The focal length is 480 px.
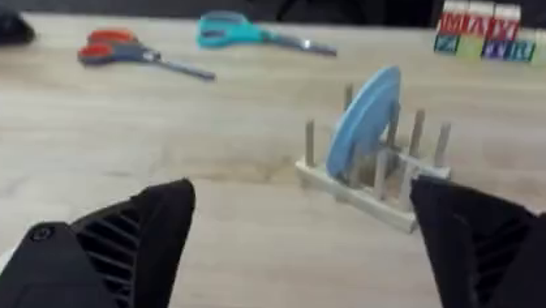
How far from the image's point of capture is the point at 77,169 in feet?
1.637

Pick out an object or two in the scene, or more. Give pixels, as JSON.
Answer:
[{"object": "dish rack", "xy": [375, 174]}]

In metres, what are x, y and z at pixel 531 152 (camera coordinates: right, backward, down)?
(0.265, -0.475, -0.002)

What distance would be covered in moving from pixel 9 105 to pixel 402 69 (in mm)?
478

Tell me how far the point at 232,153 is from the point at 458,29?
326 mm

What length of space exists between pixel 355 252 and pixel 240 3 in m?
2.443

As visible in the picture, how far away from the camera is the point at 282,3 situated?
8.499 feet

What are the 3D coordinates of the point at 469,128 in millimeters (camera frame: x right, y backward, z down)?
(213, -505, -28)

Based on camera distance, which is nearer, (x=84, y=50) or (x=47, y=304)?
(x=47, y=304)

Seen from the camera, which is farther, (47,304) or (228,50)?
(228,50)

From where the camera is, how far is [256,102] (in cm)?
56.0

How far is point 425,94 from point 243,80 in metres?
0.221

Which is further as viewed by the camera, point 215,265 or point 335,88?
point 335,88

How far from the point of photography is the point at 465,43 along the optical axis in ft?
1.956

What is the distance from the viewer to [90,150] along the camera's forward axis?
20.38 inches

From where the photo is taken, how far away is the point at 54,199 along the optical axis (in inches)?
18.55

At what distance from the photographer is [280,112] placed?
54.5cm

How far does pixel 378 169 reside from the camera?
1.324 ft
